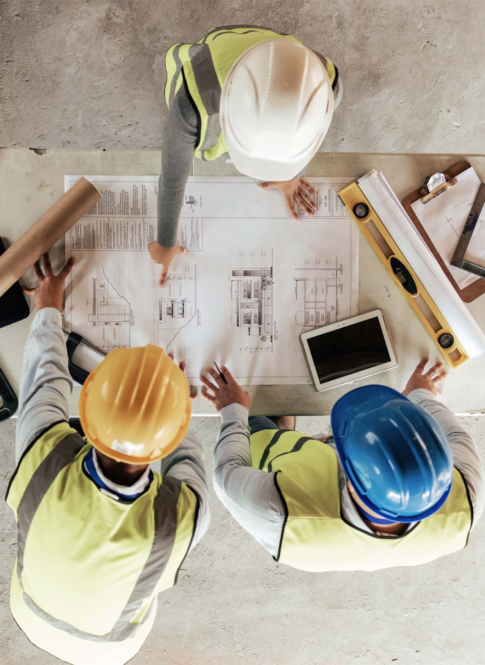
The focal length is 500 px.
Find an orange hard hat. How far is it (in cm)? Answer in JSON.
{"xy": [135, 405], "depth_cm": 104.3}
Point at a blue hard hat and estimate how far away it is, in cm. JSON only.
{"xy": [392, 454], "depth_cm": 100.1}
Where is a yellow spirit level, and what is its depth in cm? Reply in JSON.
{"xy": [403, 275], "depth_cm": 142.2}
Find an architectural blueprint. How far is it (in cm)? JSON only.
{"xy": [215, 275], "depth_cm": 143.1}
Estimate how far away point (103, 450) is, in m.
1.054
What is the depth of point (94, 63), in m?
1.796
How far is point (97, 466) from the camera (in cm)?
108.1
